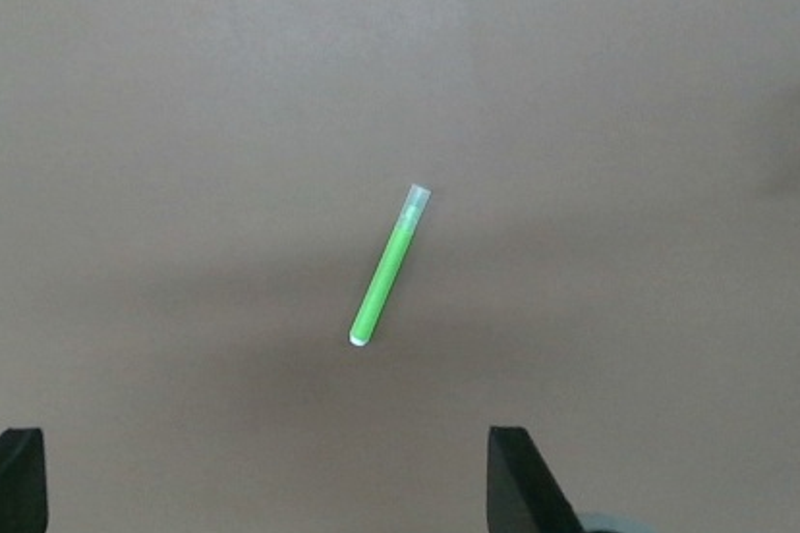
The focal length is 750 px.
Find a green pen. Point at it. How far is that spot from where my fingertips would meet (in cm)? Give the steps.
Where the fingertips would meet: pixel (268, 443), depth ≈ 16.4 cm
Green pen: pixel (418, 196), depth ≈ 57.2 cm
Ahead = object depth - fingertip depth = 57.2 - 16.4 = 40.8 cm
Right of the fingertips ≈ 8.9 cm
Down from the fingertips ≈ -3.6 cm
Distance = √(ahead² + right² + down²) = √(40.8² + 8.9² + (-3.6)²) = 41.9 cm
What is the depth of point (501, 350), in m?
0.583
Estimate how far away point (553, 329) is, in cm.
57.9
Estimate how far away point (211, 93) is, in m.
0.575
